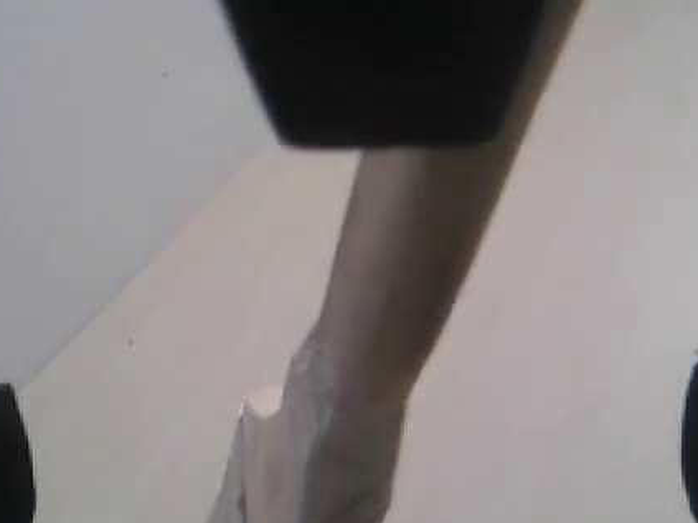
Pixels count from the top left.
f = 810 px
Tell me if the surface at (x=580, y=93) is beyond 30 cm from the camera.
yes
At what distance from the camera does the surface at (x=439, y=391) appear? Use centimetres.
Roughly 26.5 cm from the viewpoint.
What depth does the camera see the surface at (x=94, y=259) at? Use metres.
0.424 m.
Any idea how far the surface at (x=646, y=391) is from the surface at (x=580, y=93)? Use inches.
Just about 8.7 in.
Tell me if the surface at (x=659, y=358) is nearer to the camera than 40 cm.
yes
